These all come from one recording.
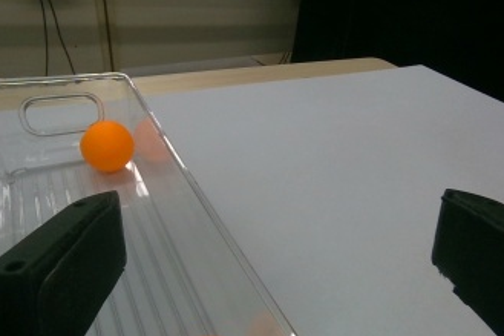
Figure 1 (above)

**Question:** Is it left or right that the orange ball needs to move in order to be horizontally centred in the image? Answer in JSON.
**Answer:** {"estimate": "right"}

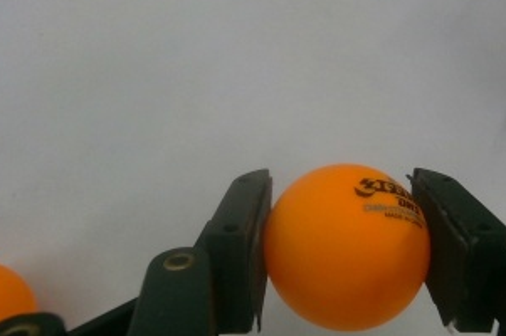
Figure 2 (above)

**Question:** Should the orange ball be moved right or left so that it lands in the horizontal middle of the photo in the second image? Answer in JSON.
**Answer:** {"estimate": "left"}

